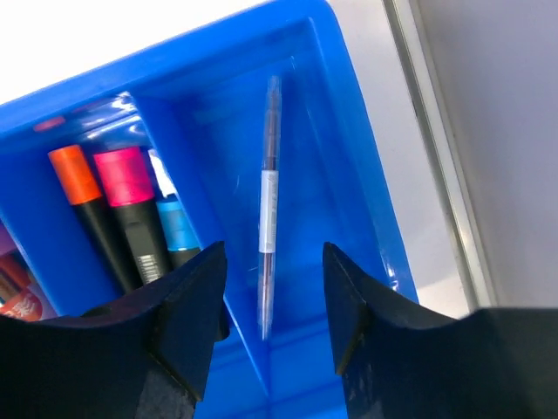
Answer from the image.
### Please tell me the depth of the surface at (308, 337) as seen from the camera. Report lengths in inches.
9.4in.

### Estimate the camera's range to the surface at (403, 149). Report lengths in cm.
22.9cm.

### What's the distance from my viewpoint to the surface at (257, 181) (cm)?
22.5cm.

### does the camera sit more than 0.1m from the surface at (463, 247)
Yes.

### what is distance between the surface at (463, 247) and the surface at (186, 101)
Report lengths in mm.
220mm.

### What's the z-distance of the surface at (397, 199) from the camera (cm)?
23.7cm.

